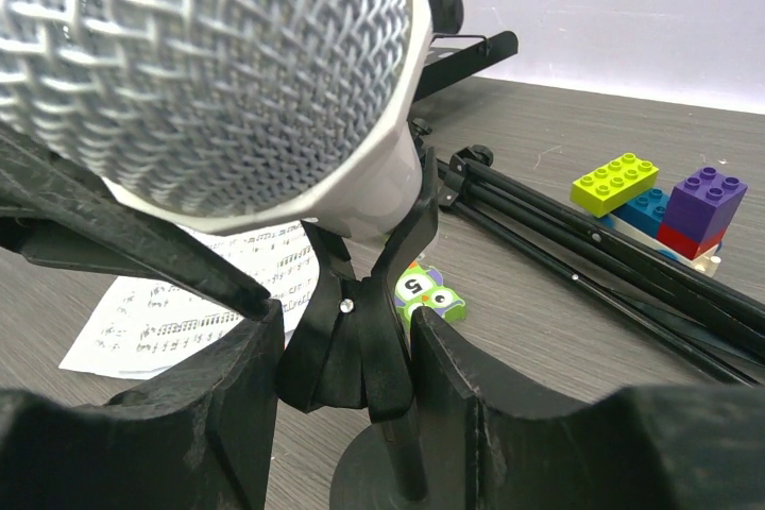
Left/right offset of the small green owl tile @ (420, 291) with respect to the end effector in m? Number only. Use signs: + is right. -> 0.057
Give the along-axis distance from the fingertip plane to the small green owl tile @ (420, 291). [m] Number only. -> 0.147
